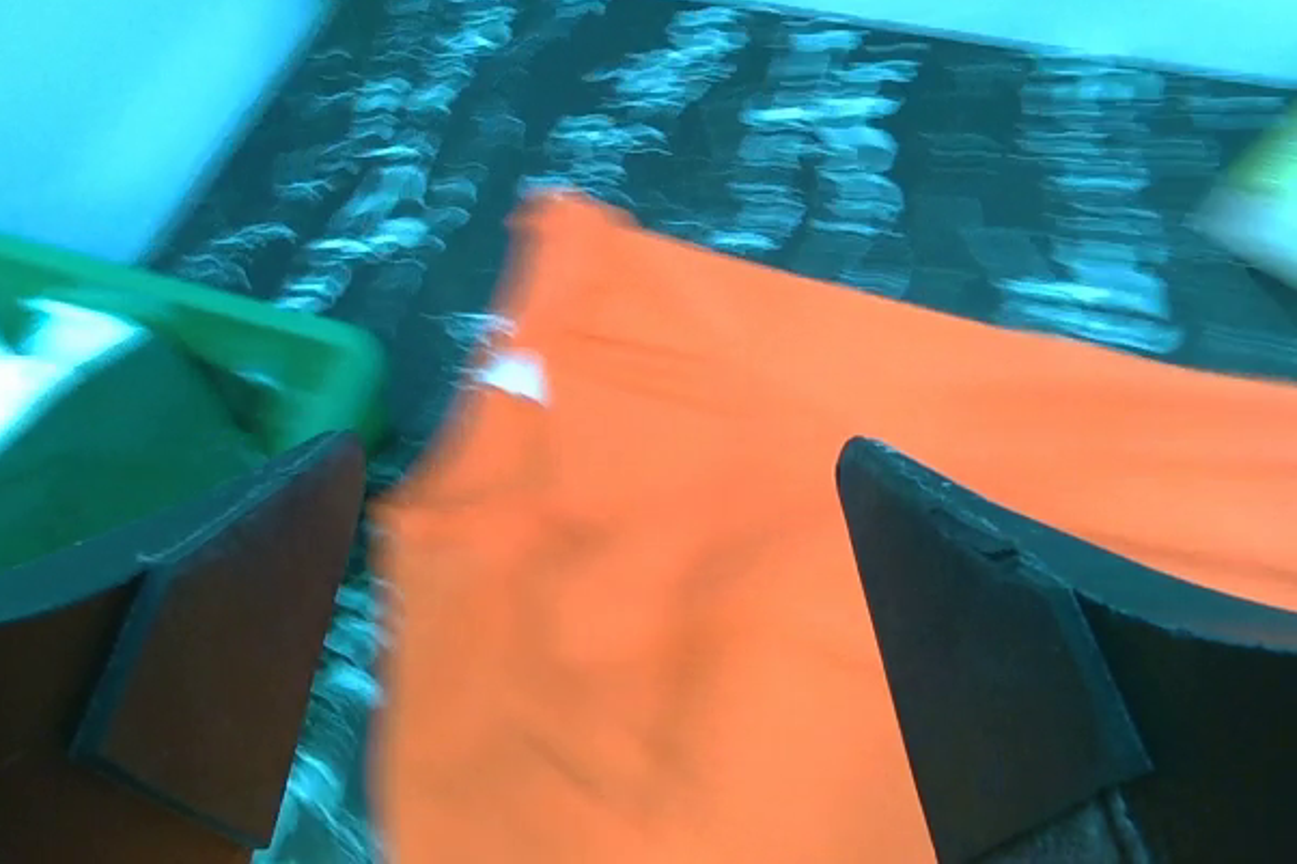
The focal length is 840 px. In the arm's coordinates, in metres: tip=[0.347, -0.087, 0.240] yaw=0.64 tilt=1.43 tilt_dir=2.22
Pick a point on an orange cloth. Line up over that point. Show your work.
Orange cloth: pixel (634, 669)
Spot straight below the gripper: (633, 697)
Error right in the picture ~ 0.001 m
Error up in the picture ~ 0.010 m
Picture right, in the arm's axes = (cos(yaw), sin(yaw)) = (cos(0.64), sin(0.64)) = (0.802, 0.597)
Picture up, in the arm's axes = (-sin(yaw), cos(yaw)) = (-0.597, 0.802)
Move = error right * picture right + error up * picture up = 0.001 * (0.802, 0.597) + 0.010 * (-0.597, 0.802) = (-0.005, 0.009) m
Target = tip + move = (0.347, -0.087) + (-0.005, 0.009) = (0.342, -0.078) m
Length of the move = sqrt((-0.005)**2 + 0.009**2) = 0.010 m
Lined up already (within 0.02 m)? 0.010 < 0.02, so yes
